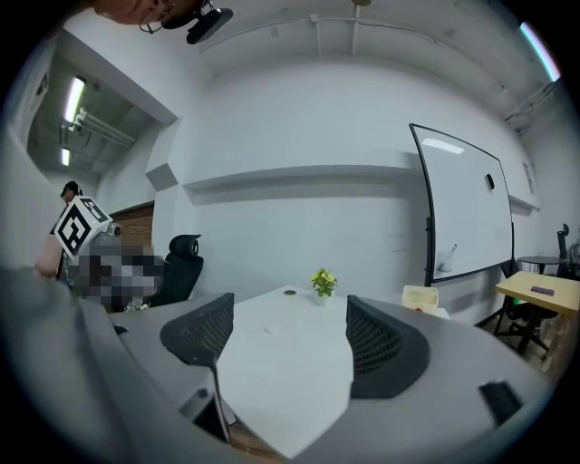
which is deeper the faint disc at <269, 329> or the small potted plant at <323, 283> The small potted plant.
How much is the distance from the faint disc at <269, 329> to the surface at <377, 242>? 82.2 centimetres.
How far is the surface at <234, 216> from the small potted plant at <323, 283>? 80.7 centimetres.
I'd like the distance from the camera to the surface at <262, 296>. 63.5 centimetres.
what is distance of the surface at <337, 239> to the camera 87.0 centimetres.
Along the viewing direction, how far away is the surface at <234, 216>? 100.1 centimetres.
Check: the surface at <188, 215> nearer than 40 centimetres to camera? Nope.
